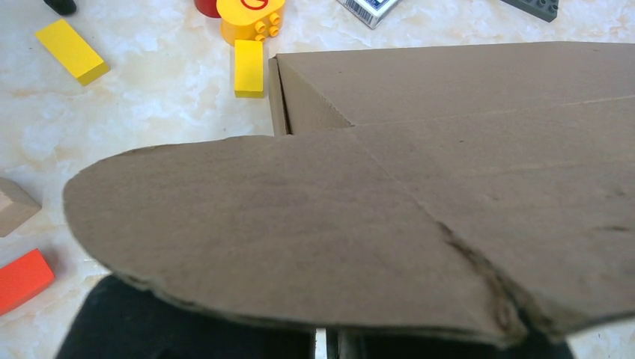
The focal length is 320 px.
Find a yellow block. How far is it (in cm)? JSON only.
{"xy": [58, 37], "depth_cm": 25.5}
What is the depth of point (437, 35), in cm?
34.6
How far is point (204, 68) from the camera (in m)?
0.286
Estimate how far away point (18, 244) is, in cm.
22.8
